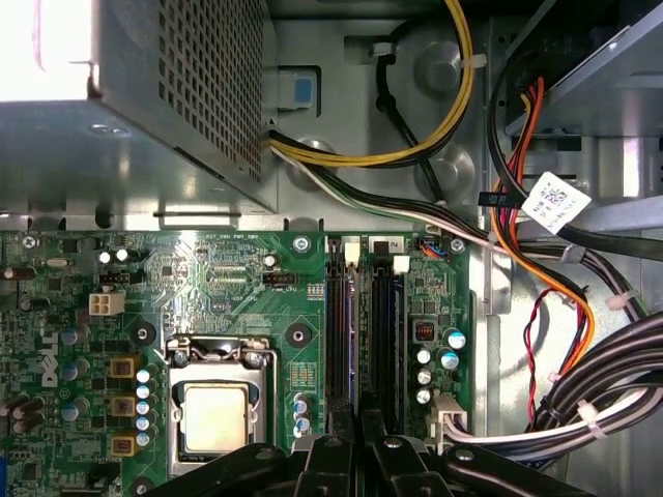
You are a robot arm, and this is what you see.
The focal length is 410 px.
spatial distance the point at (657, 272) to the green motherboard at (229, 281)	8.3 in.
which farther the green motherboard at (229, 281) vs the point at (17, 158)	The green motherboard at (229, 281).
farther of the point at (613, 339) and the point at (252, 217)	The point at (252, 217).
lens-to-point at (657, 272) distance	8.0 in.
